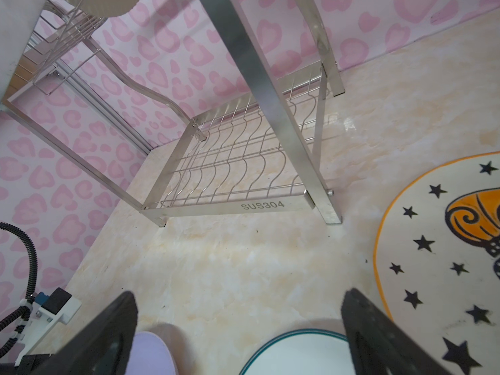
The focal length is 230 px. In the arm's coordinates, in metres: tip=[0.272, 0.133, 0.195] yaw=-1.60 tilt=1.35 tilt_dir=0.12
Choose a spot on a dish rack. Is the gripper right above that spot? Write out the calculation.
Dish rack: pixel (242, 164)
Where the gripper would land: (354, 374)
Error right in the picture ≈ -0.102 m
Error up in the picture ≈ 0.338 m
Picture right, in the arm's axes = (cos(yaw), sin(yaw)) = (cos(-1.60), sin(-1.60)) = (-0.029, -1.000)
Picture up, in the arm's axes = (-sin(yaw), cos(yaw)) = (1.000, -0.029)
Move = error right × picture right + error up × picture up = -0.102 × (-0.029, -1.000) + 0.338 × (1.000, -0.029) = (0.341, 0.092) m
Goal = tip + move = (0.272, 0.133) + (0.341, 0.092) = (0.613, 0.225) m
Length of the move = √(0.341² + 0.092²) = 0.353 m
Lined up (within 0.02 m)? 0.353 ≥ 0.02, so no
